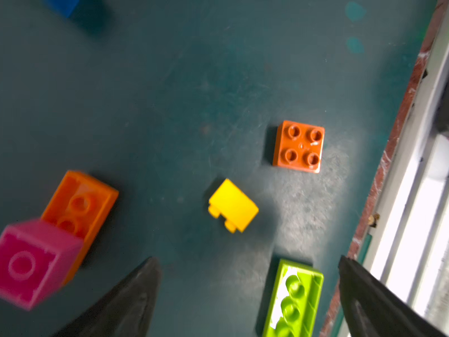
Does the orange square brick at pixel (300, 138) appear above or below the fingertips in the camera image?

above

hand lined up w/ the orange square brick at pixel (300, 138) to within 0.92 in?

no

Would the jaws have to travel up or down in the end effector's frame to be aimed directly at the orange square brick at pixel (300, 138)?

up

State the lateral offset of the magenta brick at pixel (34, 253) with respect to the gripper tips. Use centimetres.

12.1 cm to the left

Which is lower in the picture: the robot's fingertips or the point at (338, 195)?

the robot's fingertips

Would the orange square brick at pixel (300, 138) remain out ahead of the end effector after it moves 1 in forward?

yes

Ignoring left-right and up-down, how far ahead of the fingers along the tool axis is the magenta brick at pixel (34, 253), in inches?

0.4 in

